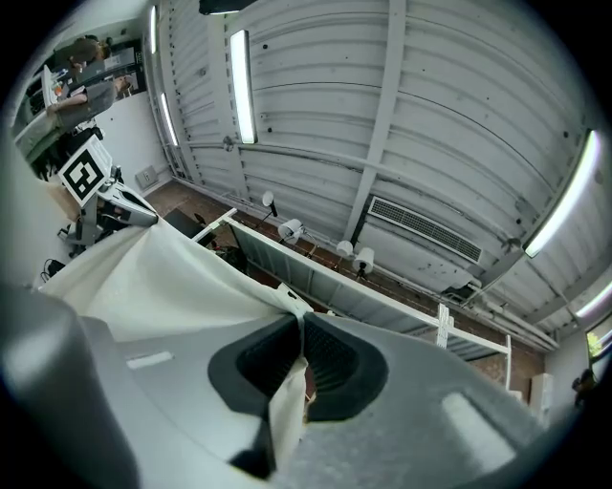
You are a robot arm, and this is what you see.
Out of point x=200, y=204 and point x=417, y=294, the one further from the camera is point x=200, y=204.
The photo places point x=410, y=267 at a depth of 4.3 feet.
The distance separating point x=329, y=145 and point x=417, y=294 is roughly 6.4 feet.
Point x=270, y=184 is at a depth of 6.9 feet.
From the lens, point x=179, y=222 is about 4.9 feet away.
